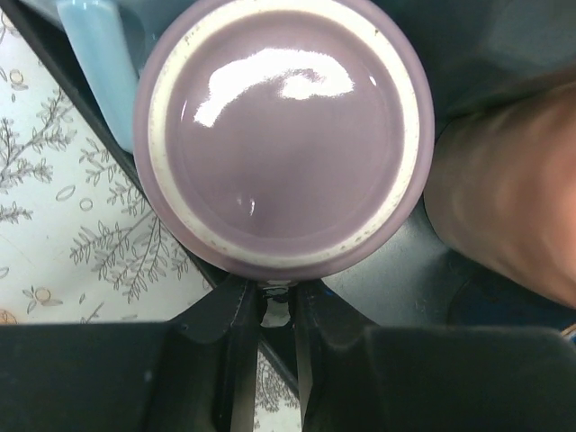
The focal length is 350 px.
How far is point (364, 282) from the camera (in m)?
0.19
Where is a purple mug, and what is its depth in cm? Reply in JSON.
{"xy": [283, 135], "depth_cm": 9.3}
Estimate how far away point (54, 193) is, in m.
0.18
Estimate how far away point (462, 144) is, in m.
0.15
